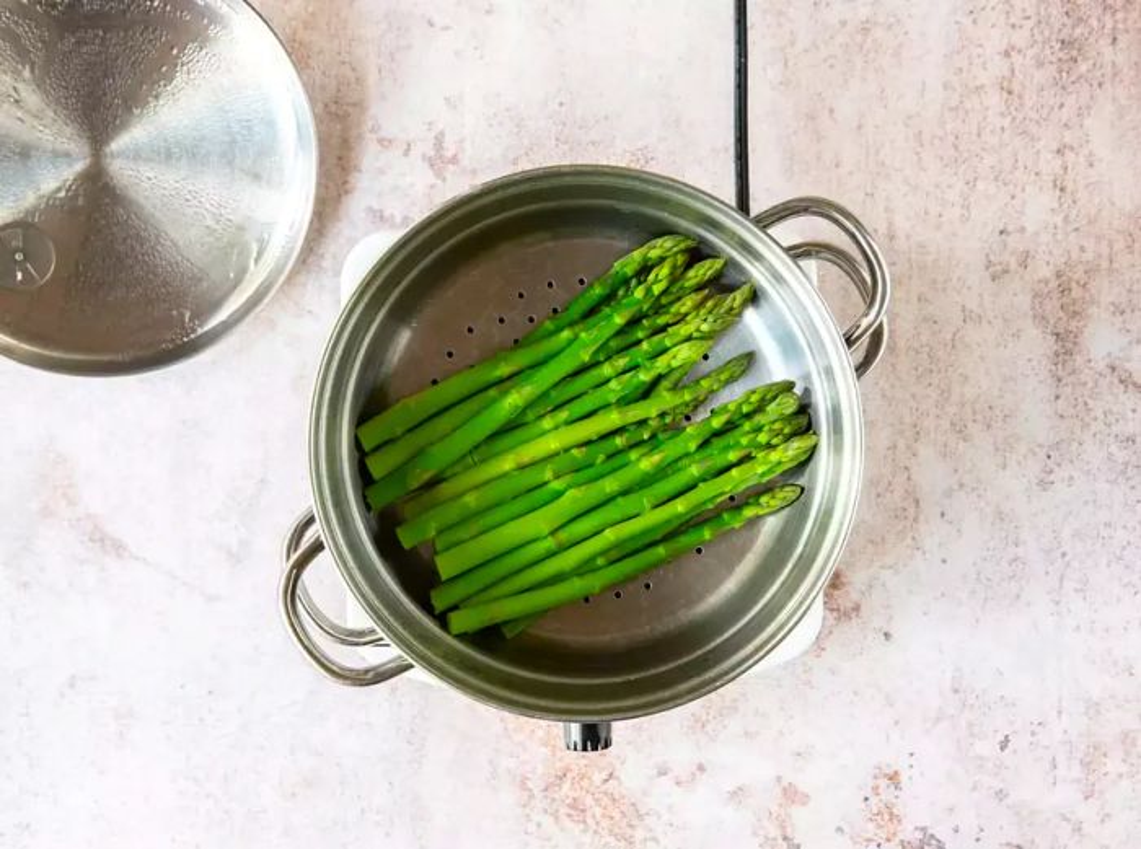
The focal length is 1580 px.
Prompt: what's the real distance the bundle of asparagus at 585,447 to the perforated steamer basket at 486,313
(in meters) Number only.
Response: 0.072

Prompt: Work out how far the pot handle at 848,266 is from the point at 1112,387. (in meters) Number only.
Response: 0.163

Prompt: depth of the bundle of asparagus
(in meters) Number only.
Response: 0.633

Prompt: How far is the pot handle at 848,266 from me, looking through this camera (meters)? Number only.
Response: 0.622

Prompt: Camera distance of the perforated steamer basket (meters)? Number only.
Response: 0.655

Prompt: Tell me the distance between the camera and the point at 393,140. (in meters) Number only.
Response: 0.697

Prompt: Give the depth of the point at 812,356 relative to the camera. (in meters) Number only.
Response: 0.632

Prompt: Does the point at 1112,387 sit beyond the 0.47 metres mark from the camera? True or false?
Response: true

